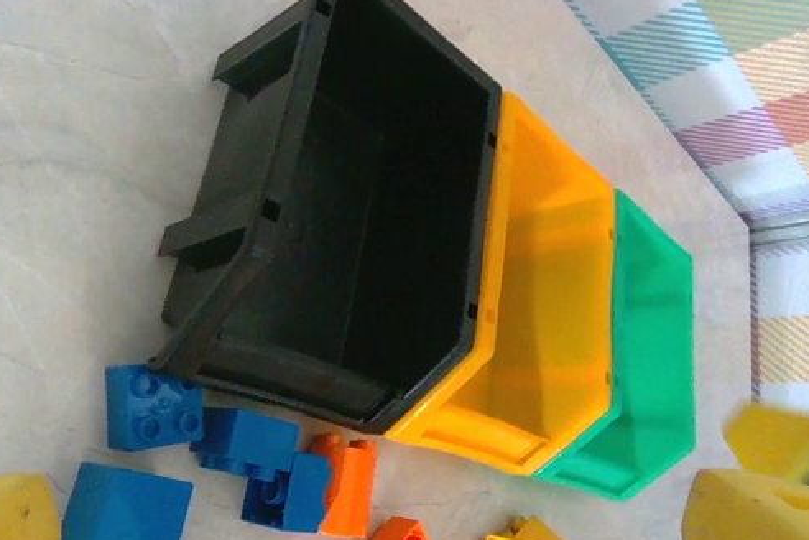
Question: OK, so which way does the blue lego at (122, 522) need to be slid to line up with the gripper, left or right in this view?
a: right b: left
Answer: a

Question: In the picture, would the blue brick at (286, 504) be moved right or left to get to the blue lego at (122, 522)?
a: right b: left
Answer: b

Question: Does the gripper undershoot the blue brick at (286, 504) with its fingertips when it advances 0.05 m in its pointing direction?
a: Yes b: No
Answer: a

